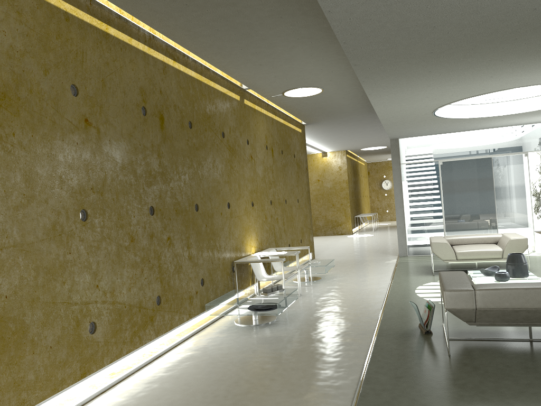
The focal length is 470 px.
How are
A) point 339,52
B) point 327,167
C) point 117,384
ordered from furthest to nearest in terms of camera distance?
1. point 327,167
2. point 339,52
3. point 117,384

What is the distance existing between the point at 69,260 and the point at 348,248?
10.4 meters

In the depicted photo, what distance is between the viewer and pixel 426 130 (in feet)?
32.1

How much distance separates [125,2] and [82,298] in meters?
2.57

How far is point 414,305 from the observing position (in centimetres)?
484

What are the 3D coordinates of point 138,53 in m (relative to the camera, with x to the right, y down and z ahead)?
(-1.31, -1.49, 4.67)

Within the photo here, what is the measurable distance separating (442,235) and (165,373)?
7.97 m

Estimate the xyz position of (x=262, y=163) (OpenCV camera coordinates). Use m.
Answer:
(-0.13, -0.69, 8.21)

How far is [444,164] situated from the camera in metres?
10.4

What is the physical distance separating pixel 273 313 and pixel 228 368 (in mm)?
1287

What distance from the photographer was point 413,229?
1067cm

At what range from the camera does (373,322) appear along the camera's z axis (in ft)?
17.4

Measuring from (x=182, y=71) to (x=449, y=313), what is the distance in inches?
166

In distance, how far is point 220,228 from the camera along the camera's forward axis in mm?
6268

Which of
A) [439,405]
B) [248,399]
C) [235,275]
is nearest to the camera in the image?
[439,405]

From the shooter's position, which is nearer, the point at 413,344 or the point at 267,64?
the point at 413,344

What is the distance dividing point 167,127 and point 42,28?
1.82 metres

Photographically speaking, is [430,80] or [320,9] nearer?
[320,9]

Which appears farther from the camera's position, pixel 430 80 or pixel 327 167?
pixel 327 167

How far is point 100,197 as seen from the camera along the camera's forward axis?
13.0 feet

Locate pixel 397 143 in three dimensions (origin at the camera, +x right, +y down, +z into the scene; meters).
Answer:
(2.91, -1.36, 10.73)

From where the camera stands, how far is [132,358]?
4.27 metres

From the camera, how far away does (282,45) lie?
558 centimetres
